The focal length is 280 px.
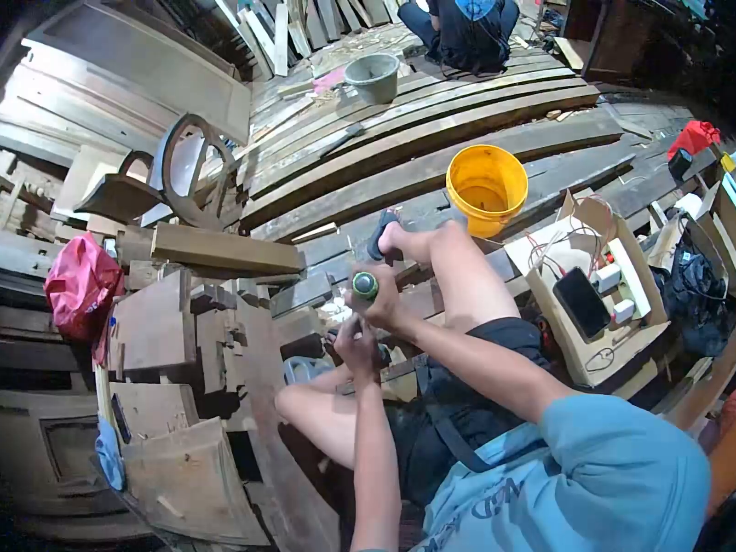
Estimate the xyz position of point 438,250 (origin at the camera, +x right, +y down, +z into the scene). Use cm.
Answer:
(15.4, -5.6, 60.8)

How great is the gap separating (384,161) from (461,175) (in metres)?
0.449

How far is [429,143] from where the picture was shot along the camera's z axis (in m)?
1.213

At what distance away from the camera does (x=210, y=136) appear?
1.252m

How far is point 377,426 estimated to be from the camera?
429mm

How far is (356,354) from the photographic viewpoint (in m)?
0.473

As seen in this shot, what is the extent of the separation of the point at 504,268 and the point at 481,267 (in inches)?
4.35

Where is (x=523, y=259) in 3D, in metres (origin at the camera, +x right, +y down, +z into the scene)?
(0.350, -0.040, 0.571)

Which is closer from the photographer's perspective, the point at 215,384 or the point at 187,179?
the point at 215,384

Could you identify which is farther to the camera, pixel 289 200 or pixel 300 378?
pixel 289 200

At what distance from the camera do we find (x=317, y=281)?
1.214m

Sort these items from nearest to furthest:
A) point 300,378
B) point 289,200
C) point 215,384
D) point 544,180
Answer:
point 215,384 < point 300,378 < point 544,180 < point 289,200

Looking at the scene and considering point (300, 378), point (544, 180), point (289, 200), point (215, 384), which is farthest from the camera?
point (289, 200)

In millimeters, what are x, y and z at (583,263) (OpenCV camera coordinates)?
(485, -31, 502)

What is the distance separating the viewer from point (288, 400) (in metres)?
0.582

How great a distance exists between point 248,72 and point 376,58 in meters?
1.477

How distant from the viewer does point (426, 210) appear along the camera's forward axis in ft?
4.039

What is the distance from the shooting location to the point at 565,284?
19.45 inches

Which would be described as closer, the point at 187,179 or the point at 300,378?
the point at 300,378

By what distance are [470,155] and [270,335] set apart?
91.1 cm

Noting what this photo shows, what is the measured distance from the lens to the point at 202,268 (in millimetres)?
1009

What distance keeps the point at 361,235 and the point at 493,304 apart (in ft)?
2.751

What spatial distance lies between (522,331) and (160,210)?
1429 mm
